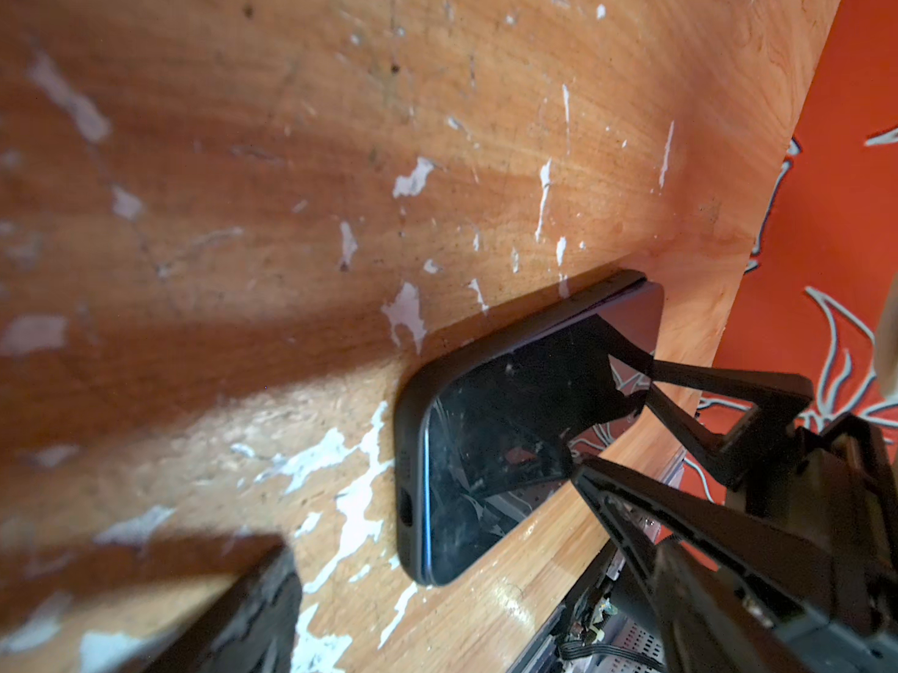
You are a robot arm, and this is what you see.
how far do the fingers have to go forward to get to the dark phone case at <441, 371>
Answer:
approximately 0.032 m
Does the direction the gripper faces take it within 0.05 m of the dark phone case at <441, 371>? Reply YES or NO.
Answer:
YES
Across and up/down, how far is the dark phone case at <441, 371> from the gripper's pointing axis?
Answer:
0.006 m left, then 0.030 m up
